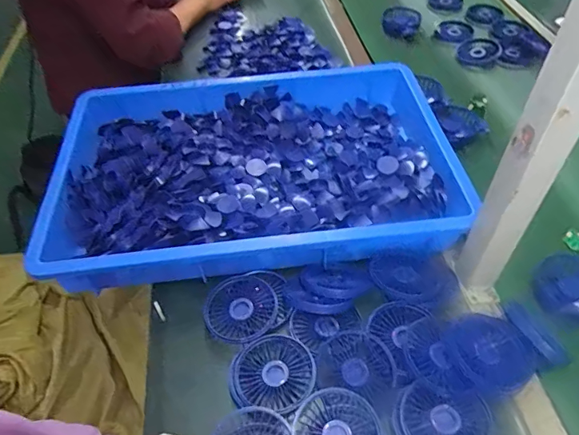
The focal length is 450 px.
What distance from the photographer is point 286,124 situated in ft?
2.456

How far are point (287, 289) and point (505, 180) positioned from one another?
275 millimetres

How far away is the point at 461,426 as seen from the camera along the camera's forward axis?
0.449m

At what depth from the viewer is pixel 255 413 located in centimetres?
46.6

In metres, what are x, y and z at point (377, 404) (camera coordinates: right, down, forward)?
(0.091, 0.193, 0.466)

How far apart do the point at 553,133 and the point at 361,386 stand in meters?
0.308

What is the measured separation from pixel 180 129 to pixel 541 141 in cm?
52.4

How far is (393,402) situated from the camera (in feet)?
1.528

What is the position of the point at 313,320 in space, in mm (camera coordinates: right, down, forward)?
(29, 123, 541)

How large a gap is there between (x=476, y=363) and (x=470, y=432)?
6.8 cm

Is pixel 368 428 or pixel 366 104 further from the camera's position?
pixel 366 104

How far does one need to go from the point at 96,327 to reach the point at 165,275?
0.729m

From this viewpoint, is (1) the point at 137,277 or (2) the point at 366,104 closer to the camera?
(1) the point at 137,277

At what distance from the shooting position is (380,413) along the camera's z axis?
46.0 centimetres

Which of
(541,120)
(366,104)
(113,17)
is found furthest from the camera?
(113,17)

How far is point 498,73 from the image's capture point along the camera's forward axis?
895mm

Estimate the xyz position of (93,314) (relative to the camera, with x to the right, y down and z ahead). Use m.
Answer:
(-0.512, 0.254, 1.179)

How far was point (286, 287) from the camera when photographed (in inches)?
22.16

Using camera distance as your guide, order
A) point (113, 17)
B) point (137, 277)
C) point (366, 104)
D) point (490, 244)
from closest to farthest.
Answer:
point (490, 244) < point (137, 277) < point (366, 104) < point (113, 17)

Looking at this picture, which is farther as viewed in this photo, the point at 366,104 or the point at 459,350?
the point at 366,104

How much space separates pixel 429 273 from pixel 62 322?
0.986 meters

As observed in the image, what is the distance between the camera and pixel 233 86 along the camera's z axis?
773mm

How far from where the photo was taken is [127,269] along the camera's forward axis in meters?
0.550
